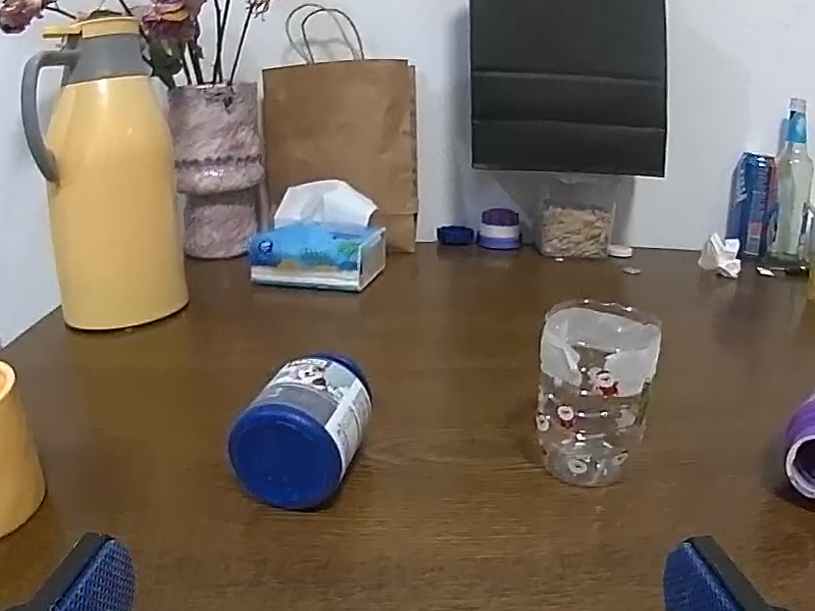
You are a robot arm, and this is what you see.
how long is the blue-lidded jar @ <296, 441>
3.7 inches
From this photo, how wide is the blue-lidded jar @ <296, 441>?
2.3 inches
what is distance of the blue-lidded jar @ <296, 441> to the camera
12.2 inches
